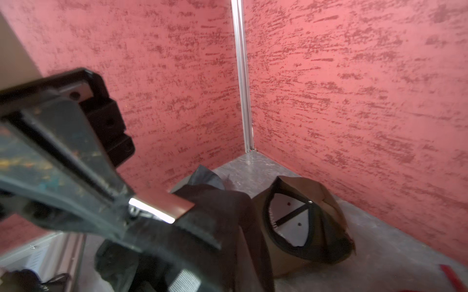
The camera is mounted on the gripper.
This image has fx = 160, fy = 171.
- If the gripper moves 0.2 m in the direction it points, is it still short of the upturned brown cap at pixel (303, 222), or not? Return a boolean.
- True
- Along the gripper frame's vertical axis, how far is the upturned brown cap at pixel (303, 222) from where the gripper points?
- 301 mm down.
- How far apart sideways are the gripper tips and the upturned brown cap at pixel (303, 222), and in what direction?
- 195 mm right.
